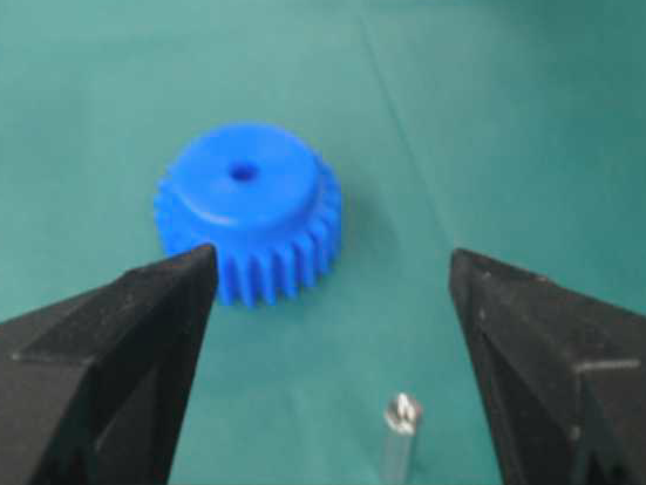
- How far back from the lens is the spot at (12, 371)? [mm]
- about 91 mm
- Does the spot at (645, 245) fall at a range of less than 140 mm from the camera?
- no
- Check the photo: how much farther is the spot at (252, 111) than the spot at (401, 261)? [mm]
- about 68 mm
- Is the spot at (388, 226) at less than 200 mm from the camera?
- no
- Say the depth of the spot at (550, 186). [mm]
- about 366 mm
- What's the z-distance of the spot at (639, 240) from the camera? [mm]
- about 343 mm
